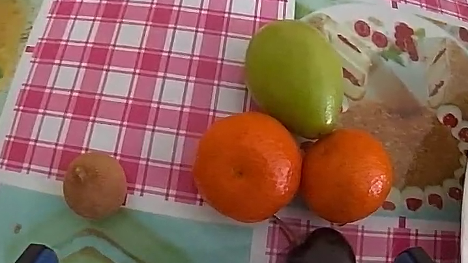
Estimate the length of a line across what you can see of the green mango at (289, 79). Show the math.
Actual size ≈ 3.9 cm
Edge pixels: (245, 79), (343, 79)
Size in pixels = 343 − 245 = 98 px
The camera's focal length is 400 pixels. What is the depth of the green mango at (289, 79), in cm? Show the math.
Depth = focal length × actual size ÷ size in pixels = 400 × 3.9 ÷ 98 = 15.9 cm
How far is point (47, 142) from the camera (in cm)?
16.6
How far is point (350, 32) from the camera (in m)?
0.194
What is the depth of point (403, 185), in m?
0.170
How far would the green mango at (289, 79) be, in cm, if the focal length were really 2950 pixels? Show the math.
Depth = focal length × actual size ÷ size in pixels = 2950 × 3.9 ÷ 98 = 117.4 cm
